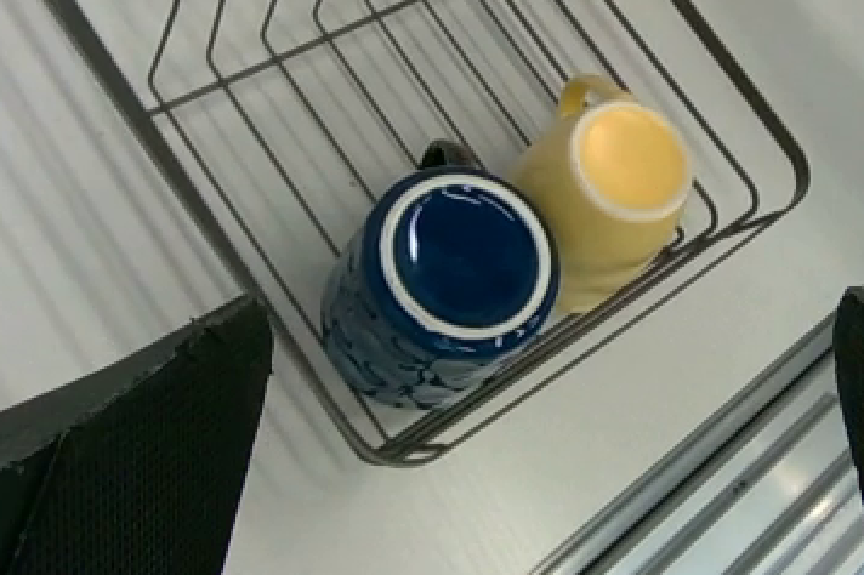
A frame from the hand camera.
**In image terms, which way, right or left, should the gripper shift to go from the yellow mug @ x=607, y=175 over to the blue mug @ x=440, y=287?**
Left

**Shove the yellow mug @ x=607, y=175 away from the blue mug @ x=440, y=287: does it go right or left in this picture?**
Right

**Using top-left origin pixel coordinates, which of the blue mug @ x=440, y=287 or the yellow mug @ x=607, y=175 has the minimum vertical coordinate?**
The yellow mug

